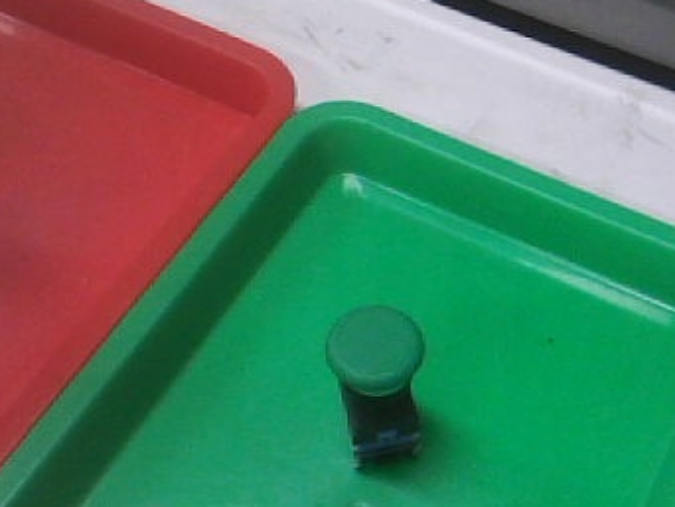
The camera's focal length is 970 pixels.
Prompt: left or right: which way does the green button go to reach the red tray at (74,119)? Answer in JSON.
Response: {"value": "left"}

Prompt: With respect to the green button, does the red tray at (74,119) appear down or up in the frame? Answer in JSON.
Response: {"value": "up"}

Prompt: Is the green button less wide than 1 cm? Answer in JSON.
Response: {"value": false}

